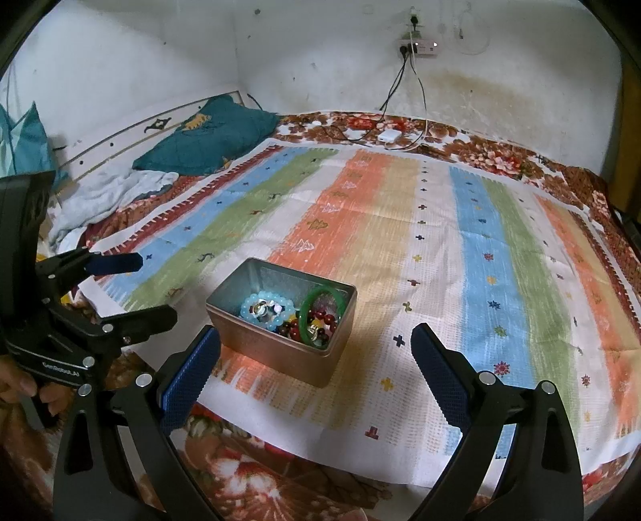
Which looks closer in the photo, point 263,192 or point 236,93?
point 263,192

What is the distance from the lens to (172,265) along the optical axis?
0.391m

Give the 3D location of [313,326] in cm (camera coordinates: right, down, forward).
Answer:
(-0.7, 7.9, 29.6)

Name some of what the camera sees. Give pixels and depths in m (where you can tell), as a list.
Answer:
- striped cloth (481, 240): 0.412 m
- teal pillow (212, 136): 0.783 m
- green bangle (321, 310)
- open metal tin (280, 354): 0.224 m
- white charger (388, 135): 0.909 m
- light blue bead bracelet (262, 310)

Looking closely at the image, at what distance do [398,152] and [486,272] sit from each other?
59.0 centimetres

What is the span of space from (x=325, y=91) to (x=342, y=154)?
1.855ft

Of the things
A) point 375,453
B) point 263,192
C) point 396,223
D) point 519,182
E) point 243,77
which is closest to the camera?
point 375,453

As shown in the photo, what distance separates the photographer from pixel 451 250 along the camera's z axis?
392 mm

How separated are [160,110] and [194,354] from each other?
117.9 cm

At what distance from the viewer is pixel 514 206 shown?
525 mm

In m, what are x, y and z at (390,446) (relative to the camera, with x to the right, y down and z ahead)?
(0.065, 0.168, 0.173)

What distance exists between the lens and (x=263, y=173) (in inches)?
27.38

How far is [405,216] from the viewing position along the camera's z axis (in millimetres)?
485

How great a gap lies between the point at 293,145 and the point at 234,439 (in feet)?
3.131

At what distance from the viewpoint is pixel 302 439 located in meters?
0.189

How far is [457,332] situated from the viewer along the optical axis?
0.271 meters

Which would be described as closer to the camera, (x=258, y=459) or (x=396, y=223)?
(x=258, y=459)

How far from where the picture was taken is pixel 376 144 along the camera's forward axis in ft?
2.855
